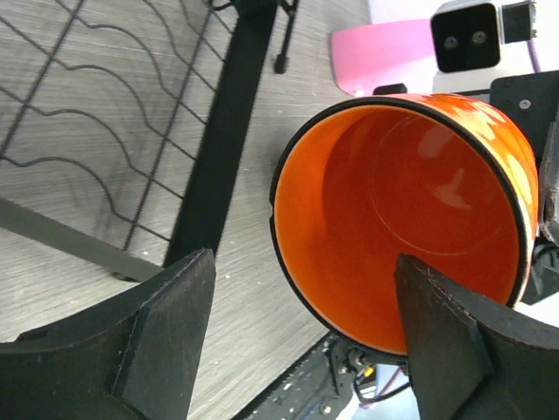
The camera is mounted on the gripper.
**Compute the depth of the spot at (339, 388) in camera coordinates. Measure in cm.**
54.7 centimeters

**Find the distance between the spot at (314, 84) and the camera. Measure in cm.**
57.1 centimeters

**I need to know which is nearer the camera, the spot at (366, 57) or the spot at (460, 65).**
The spot at (460, 65)

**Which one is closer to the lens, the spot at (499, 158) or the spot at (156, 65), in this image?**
The spot at (499, 158)

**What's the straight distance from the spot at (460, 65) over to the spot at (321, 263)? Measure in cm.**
18.4 centimeters

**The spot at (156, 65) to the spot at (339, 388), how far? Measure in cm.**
45.2 centimeters

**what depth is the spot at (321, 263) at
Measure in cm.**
15.8 centimeters

